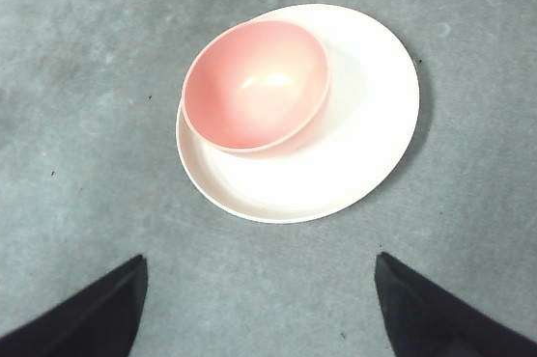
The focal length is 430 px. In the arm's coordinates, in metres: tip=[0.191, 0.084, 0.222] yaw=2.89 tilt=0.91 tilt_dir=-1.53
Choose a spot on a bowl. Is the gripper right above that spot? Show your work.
Bowl: pixel (254, 82)
Where the gripper would land: (364, 342)
Error right in the picture ≈ -0.072 m
Error up in the picture ≈ 0.220 m
Picture right, in the arm's axes = (cos(yaw), sin(yaw)) = (cos(2.89), sin(2.89)) = (-0.969, 0.249)
Picture up, in the arm's axes = (-sin(yaw), cos(yaw)) = (-0.249, -0.969)
Move = error right * picture right + error up * picture up = -0.072 * (-0.969, 0.249) + 0.220 * (-0.249, -0.969) = (0.015, -0.231) m
New position = tip + move = (0.191, 0.084) + (0.015, -0.231) = (0.206, -0.147) m
Distance to move = sqrt(0.015^2 + (-0.231)^2) = 0.231 m
Lined up (within 0.02 m)? 0.231 >= 0.02, so no
